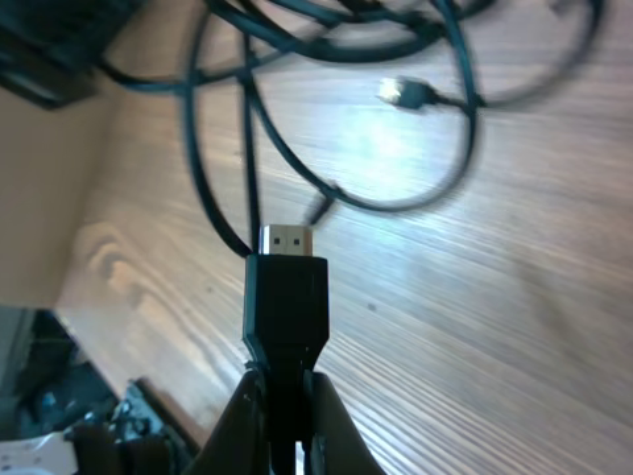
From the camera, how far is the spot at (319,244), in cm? 46.9 centimetres
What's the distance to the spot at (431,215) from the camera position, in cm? 39.3 centimetres
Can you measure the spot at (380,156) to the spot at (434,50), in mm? 112 millimetres
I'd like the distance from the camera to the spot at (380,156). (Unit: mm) 438 millimetres
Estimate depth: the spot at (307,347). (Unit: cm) 9.7 centimetres
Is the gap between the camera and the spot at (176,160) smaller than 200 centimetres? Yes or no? yes
